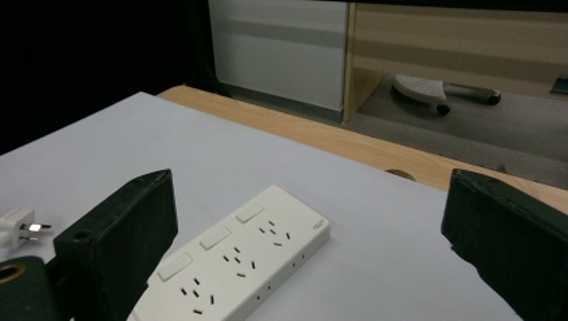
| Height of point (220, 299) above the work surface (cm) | 2.5 |
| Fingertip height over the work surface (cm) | 18.1 |
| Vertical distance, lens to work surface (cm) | 25.6 |
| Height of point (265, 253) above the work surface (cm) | 2.5 |
